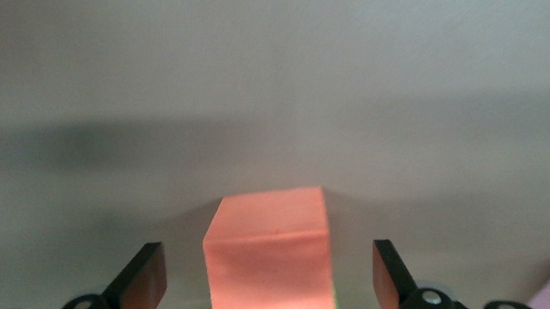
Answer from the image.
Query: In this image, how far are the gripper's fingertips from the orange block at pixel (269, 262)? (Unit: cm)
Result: 0.8 cm
